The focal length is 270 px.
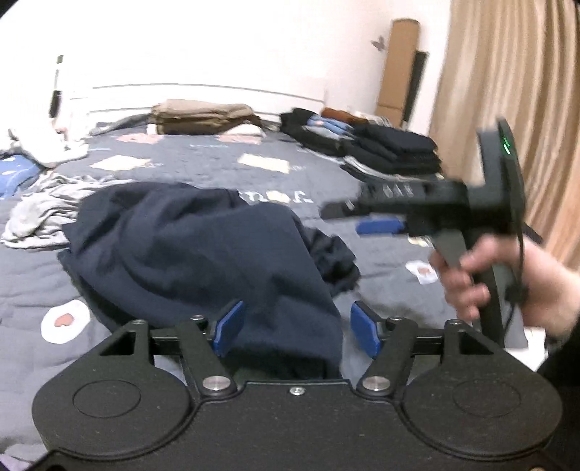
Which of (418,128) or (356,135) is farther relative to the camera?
(418,128)

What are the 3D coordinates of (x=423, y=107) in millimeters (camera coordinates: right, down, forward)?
(1034, -999, 1754)

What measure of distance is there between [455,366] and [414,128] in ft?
7.334

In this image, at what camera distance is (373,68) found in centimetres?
196.3

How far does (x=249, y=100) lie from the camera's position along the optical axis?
5.626 feet

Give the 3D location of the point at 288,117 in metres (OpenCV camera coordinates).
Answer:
(-0.012, -0.824, 1.766)

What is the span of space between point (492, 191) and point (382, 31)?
2.542m

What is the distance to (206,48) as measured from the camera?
143.9cm

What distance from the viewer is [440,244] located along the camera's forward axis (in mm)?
193

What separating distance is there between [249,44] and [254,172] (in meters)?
1.328

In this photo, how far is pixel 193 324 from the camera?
94 millimetres

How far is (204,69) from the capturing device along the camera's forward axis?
150.0 centimetres

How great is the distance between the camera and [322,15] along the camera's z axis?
1585mm

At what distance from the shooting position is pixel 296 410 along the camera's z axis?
53 millimetres

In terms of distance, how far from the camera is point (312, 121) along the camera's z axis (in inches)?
53.16

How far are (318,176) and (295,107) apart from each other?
3.452 feet

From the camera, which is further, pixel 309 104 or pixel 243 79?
pixel 309 104

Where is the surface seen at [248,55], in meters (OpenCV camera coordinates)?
(-0.295, -1.252, 1.572)

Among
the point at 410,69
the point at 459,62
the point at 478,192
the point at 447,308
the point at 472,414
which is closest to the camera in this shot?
the point at 472,414

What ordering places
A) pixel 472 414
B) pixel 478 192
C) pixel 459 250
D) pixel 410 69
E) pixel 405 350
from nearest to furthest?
pixel 472 414 < pixel 405 350 < pixel 478 192 < pixel 459 250 < pixel 410 69

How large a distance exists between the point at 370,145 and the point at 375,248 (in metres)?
0.598

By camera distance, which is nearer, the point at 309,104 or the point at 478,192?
the point at 478,192

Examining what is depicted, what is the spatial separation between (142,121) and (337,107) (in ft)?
4.872
